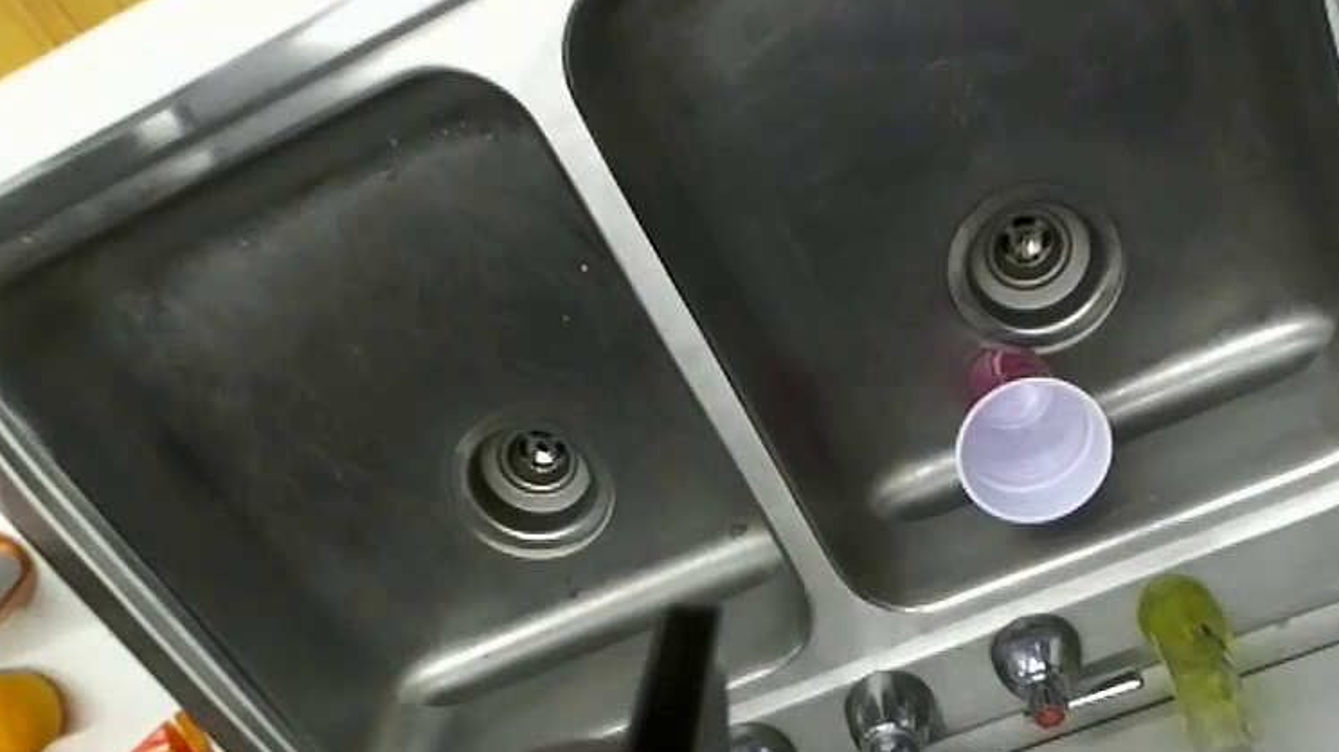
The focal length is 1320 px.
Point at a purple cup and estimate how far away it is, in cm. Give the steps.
Position in the image: (1033, 448)
Edge pixels: (954, 451), (1113, 451)
Apparent span = 1113 - 954 = 159 px
Physical span: about 9.4 cm
Distance = focal length * physical span / apparent span = 1320 * 9.4 / 159 = 78.0 cm
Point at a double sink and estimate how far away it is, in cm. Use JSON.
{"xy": [639, 249], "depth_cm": 68.7}
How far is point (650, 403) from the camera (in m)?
0.88
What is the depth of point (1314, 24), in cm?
66.3
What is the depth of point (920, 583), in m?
0.85
